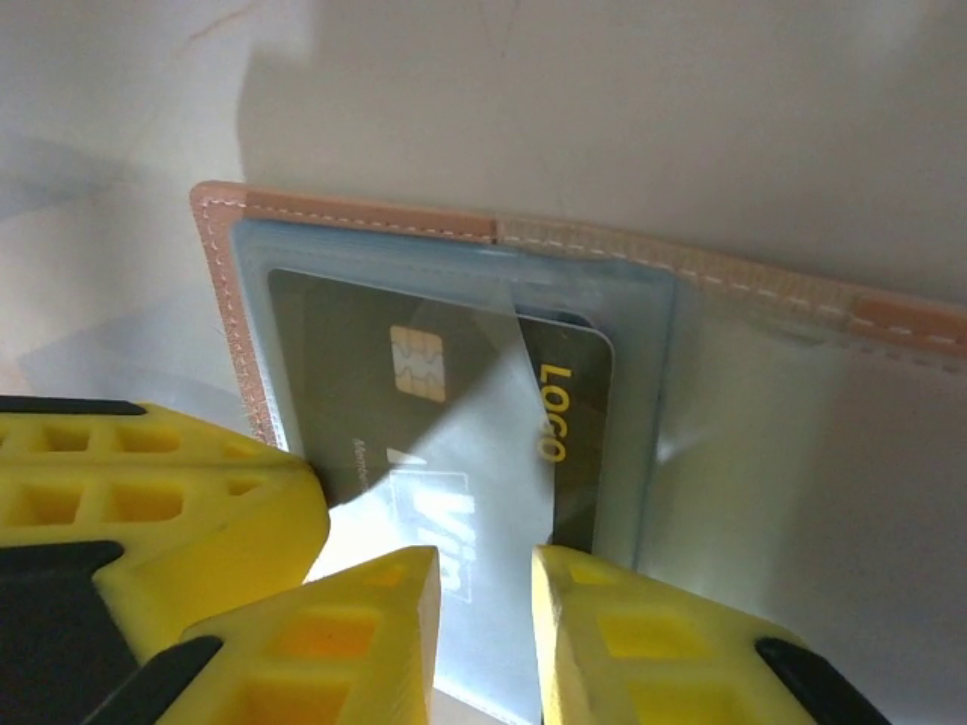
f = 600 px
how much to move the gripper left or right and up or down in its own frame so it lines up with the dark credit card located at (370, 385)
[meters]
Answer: You'd move 0.018 m left and 0.028 m up.
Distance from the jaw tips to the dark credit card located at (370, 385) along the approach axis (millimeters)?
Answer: 11 mm along the approach axis.
